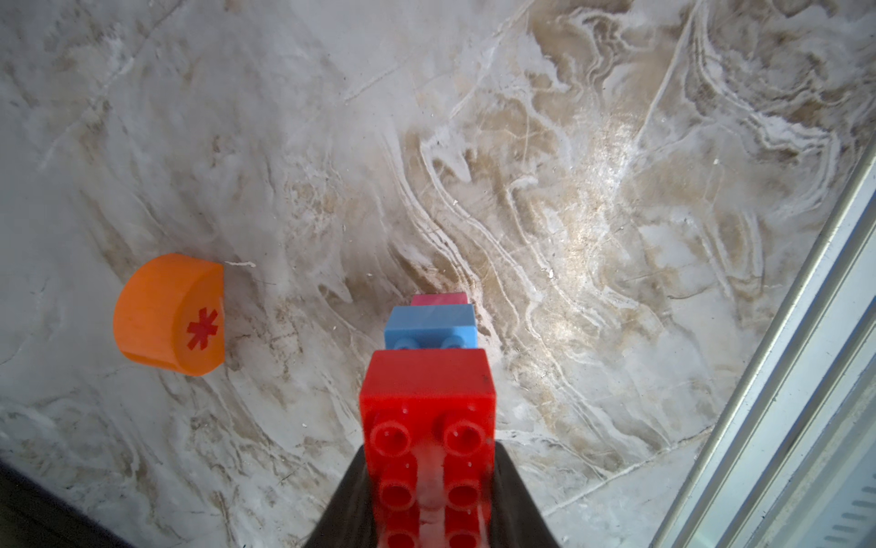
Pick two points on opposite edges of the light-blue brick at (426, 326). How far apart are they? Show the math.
Physical size ~ 3.0 cm
Edges: (385, 327), (475, 326)
Apparent size = sqrt((475 - 385)**2 + (327 - 326)**2) = 90 px
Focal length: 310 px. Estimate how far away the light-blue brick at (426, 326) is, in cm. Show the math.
Distance from the camera = focal length * physical size / apparent size = 310 * 3.0 / 90 = 10.3 cm
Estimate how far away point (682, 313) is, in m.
0.176
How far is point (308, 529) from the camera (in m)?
0.244
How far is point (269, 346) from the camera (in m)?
0.198
